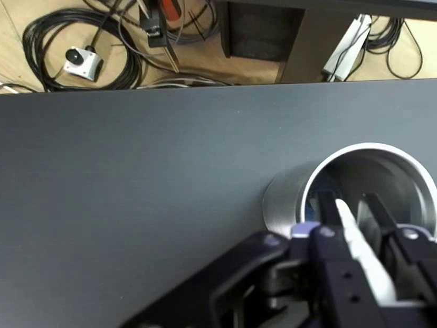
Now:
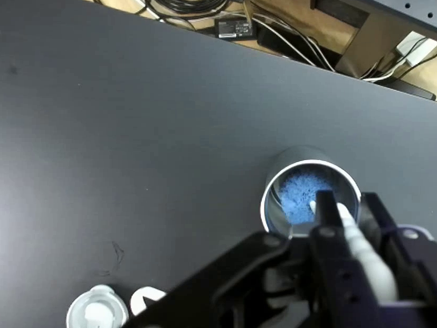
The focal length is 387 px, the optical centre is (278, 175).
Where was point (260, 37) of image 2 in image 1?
hidden
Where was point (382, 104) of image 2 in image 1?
[359, 100]
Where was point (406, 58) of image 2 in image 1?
[335, 74]
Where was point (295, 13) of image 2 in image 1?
[213, 67]
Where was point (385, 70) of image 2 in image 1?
hidden
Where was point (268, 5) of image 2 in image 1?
[183, 67]
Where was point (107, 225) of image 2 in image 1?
out of view
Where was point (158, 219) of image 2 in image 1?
hidden
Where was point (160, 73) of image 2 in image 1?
[94, 150]
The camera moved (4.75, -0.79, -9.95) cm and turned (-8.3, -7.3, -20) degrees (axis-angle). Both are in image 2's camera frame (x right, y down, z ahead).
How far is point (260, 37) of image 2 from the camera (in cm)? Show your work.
Same point in image 1: hidden, so can't triangulate
Depth: about 124.3 cm
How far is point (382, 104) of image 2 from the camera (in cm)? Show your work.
Same point in image 1: (359, 100)
Lens distortion: small
Without the rotation = (359, 100) rotated by (8.3, 7.3, 20) degrees = (448, 81)
Parallax in x = 448 - 382 = 66 px
Pixels from centre = 448 - 278 = 170 px
Depth = (focal length * move right - pixels from centre * move ahead) / parallax = (387 * 4.75 - 170 * (-9.95)) / 66 = (1838.25 - (-1691.5)) / 66 = 3529.75 / 66 = 53.5 cm
